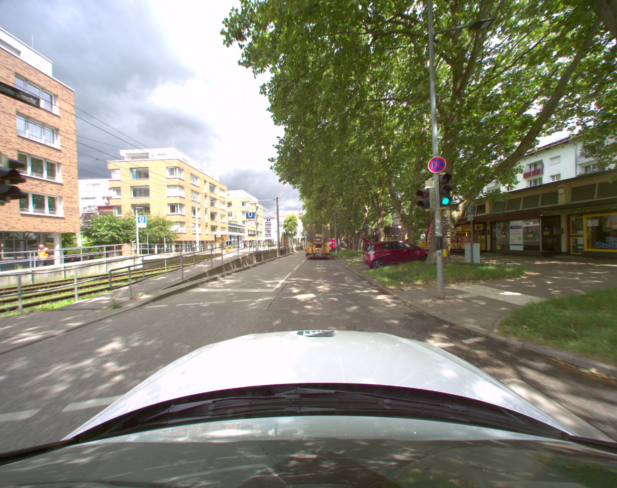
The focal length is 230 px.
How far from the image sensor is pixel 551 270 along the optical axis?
8.42 metres

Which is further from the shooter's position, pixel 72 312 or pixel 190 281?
pixel 190 281

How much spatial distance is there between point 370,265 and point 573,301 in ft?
28.5

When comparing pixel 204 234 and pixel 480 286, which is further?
pixel 204 234

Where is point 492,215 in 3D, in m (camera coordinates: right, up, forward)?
(11.84, 1.77, 15.25)

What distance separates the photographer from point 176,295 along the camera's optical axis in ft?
23.4

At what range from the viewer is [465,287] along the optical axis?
7018mm

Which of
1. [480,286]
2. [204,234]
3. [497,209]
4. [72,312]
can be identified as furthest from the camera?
[204,234]

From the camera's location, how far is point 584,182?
38.1 feet

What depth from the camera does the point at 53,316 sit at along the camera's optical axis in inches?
199

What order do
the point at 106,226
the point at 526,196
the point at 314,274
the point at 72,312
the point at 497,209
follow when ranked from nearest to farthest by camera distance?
the point at 72,312, the point at 314,274, the point at 526,196, the point at 497,209, the point at 106,226

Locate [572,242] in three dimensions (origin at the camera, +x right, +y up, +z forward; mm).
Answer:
(13778, 2, 12270)

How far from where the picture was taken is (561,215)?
40.6 feet

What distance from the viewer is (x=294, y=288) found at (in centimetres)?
819

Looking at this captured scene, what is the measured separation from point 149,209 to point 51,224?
17547 mm

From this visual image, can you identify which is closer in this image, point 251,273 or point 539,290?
point 539,290

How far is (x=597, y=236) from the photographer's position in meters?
12.4

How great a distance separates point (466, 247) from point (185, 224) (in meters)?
37.7

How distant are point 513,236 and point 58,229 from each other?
33497 millimetres

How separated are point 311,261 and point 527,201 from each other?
1533 cm

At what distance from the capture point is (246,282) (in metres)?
9.42

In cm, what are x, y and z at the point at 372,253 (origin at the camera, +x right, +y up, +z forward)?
(327, -58, 1266)

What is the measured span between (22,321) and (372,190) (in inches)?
691
